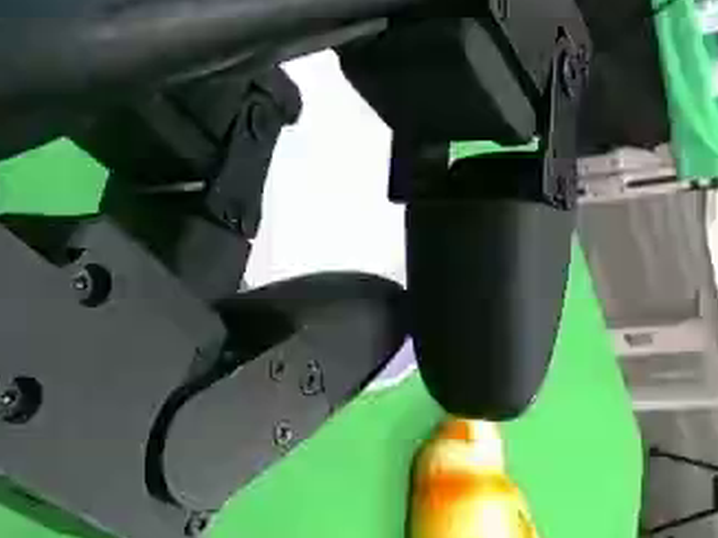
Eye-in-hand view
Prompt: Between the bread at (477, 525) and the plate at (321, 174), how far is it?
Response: 0.170 metres

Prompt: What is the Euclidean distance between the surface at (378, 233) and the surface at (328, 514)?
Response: 0.126 metres

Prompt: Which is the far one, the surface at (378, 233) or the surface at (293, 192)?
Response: the surface at (378, 233)

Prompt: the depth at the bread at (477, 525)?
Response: 0.387 metres

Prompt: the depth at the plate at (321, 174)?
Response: 0.361 metres

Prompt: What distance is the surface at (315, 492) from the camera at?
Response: 0.341 metres

